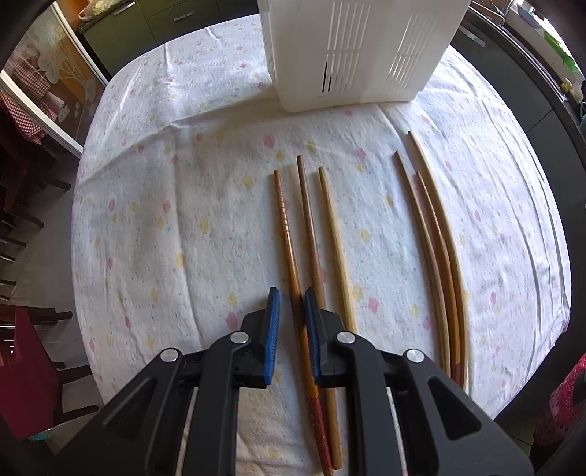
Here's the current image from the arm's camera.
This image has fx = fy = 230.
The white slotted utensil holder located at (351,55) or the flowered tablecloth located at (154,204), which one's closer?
The white slotted utensil holder
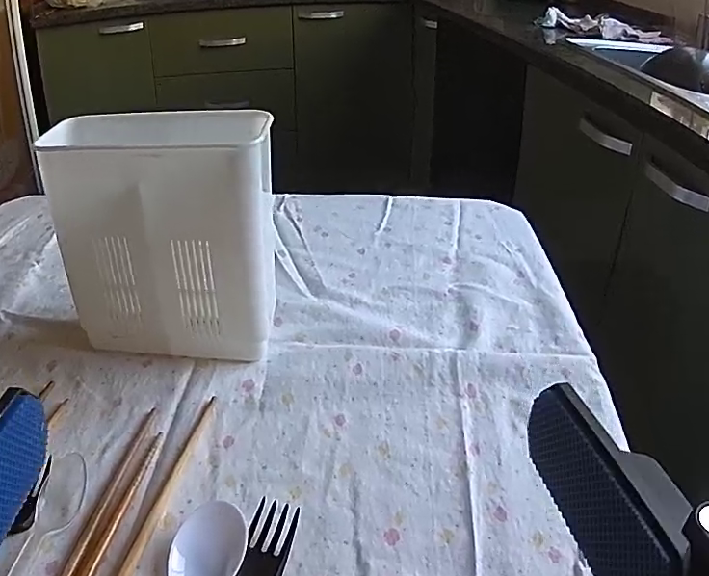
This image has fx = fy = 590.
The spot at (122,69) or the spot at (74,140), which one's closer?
The spot at (74,140)
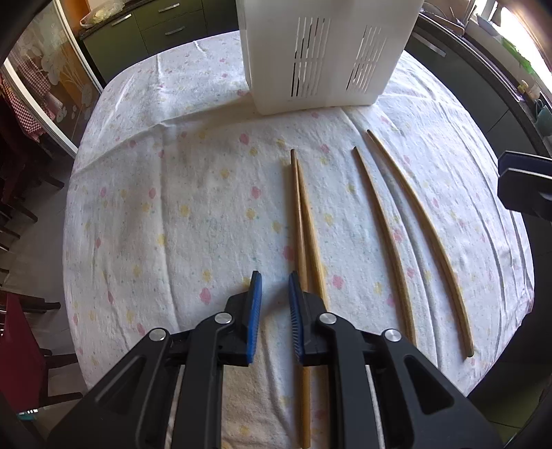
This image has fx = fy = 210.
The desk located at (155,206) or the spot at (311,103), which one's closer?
The desk located at (155,206)
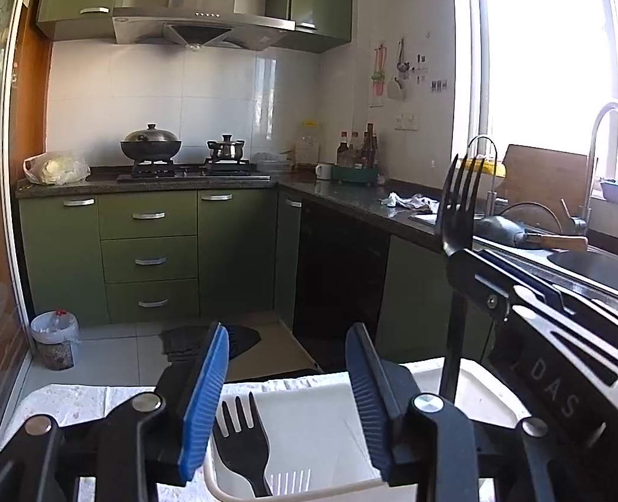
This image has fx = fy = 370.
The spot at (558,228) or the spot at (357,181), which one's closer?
The spot at (558,228)
